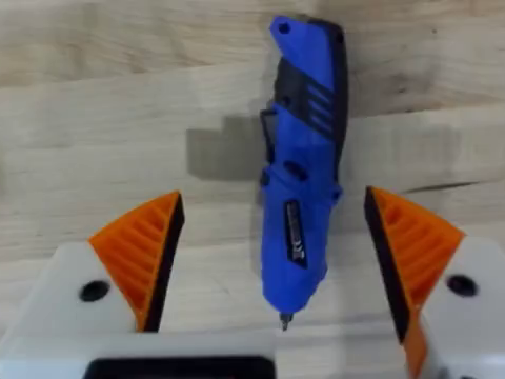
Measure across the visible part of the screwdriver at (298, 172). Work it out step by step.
Actual size ≈ 5.0 cm
Endpoints: (262, 171), (338, 175)
Apparent size = √((338 − 262)² + (175 − 171)²) = 76 px
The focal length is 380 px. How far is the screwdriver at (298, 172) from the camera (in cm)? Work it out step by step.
Depth = focal length × actual size / apparent size = 380 × 5.0 / 76 = 25.0 cm
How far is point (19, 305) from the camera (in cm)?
33.5
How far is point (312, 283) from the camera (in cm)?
27.3
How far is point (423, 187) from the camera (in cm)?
29.0
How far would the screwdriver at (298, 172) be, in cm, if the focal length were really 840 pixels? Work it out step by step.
Depth = focal length × actual size / apparent size = 840 × 5.0 / 76 = 55.3 cm
